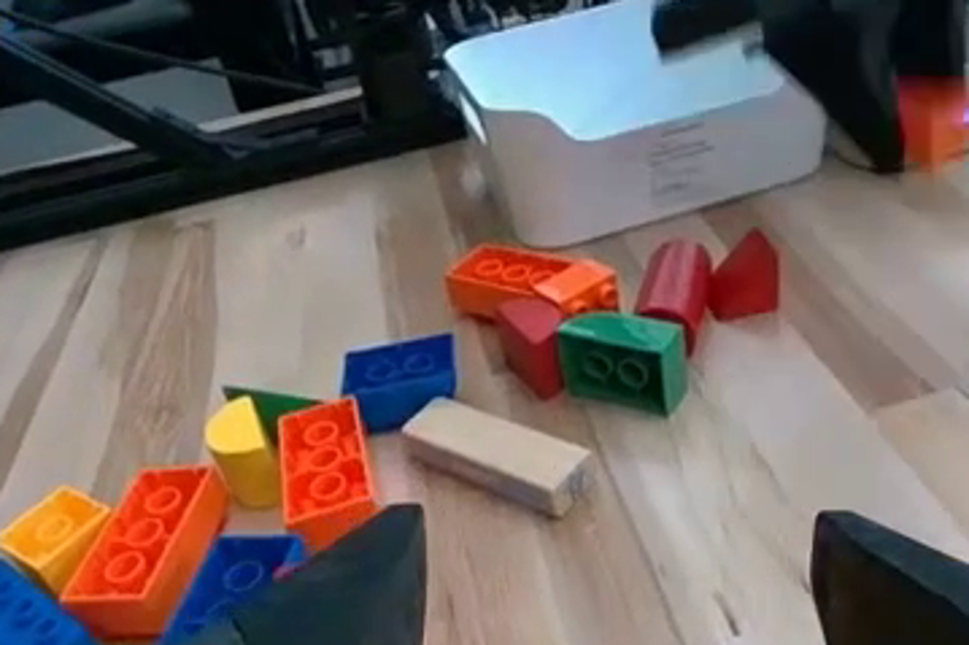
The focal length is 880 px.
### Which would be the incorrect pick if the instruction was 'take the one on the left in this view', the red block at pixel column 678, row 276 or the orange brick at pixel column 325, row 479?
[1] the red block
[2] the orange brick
1

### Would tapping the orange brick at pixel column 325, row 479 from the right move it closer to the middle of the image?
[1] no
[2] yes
1

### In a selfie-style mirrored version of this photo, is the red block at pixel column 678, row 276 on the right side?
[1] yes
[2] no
2

